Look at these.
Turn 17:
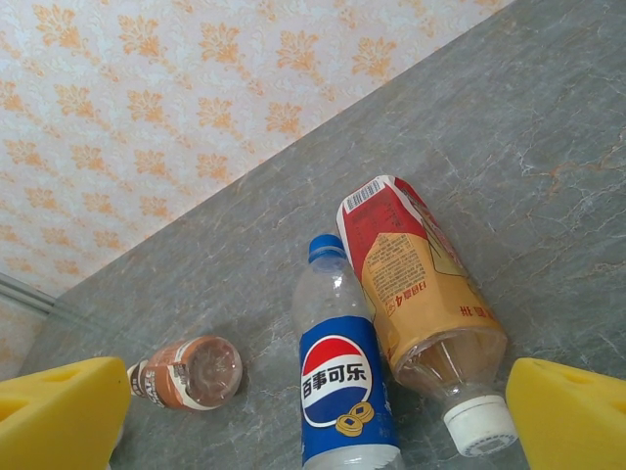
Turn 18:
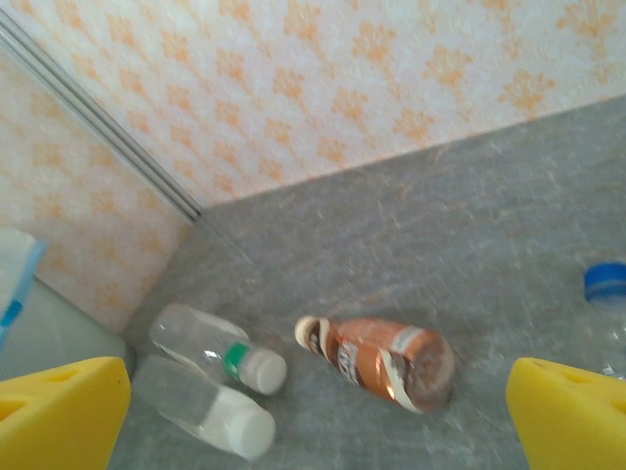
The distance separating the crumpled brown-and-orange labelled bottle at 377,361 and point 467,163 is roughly 296 mm.
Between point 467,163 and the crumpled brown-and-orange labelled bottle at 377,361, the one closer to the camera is the crumpled brown-and-orange labelled bottle at 377,361.
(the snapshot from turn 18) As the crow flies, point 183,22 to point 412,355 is 536 mm.
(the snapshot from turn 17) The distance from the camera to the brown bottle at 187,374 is 297 mm.
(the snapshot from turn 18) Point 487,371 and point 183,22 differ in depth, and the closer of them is point 487,371.
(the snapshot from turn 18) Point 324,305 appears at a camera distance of 441 mm.
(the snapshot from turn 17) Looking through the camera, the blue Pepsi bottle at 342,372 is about 219 mm away.
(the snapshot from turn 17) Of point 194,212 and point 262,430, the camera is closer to point 262,430.
